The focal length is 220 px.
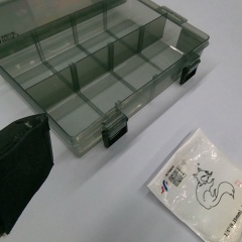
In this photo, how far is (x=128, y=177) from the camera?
0.191 metres

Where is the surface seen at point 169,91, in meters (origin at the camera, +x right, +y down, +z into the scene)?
(0.057, -0.034, 0.249)

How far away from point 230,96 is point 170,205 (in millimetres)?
153

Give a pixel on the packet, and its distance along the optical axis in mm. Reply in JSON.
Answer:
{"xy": [208, 190], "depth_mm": 182}

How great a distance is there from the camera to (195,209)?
175mm

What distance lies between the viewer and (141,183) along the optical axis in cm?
18.9

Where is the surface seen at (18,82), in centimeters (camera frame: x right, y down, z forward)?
(-10.8, -4.1, 24.5)

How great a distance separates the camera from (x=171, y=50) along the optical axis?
11.33 inches

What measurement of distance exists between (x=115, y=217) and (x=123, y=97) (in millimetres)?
122

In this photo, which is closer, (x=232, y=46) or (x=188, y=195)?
(x=188, y=195)

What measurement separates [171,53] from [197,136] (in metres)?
0.129

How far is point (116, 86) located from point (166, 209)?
0.457ft

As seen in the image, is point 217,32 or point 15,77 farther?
point 217,32

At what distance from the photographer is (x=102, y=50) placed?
228 mm

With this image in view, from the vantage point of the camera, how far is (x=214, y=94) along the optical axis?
25.1 centimetres

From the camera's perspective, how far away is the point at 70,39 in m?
0.274

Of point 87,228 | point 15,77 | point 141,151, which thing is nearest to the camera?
point 87,228

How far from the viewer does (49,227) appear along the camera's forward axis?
16.9 centimetres
